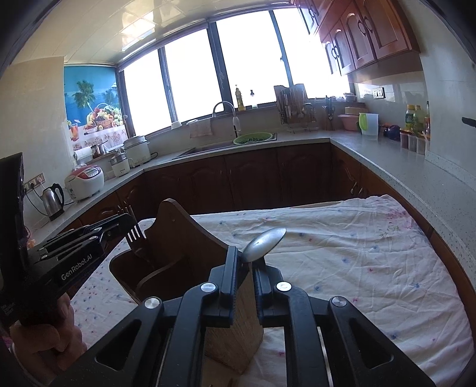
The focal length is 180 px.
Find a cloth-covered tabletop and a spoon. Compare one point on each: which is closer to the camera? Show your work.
Cloth-covered tabletop: at (342, 253), depth: about 27.7 cm
Spoon: at (263, 243), depth: about 10.7 cm
Comparison: 10.7 < 27.7
Closer: spoon
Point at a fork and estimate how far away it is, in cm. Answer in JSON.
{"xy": [137, 242], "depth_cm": 18.2}
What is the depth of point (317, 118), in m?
1.286
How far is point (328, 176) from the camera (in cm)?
110.5
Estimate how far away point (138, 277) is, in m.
0.171
